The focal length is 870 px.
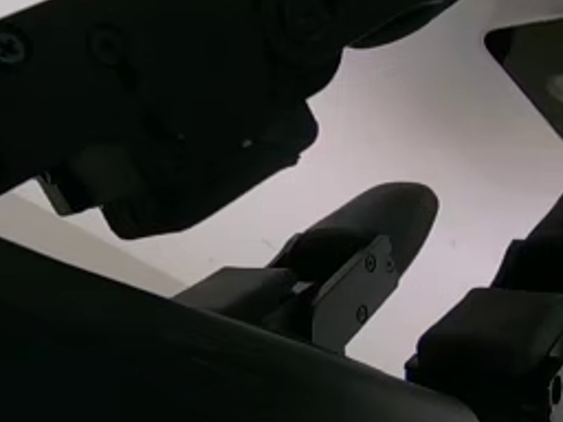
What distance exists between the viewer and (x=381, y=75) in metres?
0.265

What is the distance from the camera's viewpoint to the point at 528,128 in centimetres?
24.4

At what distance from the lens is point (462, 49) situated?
0.750 feet

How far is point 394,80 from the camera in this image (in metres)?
0.263

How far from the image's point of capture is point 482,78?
0.772ft

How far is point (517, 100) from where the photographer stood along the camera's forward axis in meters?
0.235

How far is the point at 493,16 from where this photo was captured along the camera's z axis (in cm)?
17.3

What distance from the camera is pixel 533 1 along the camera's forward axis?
16.5cm
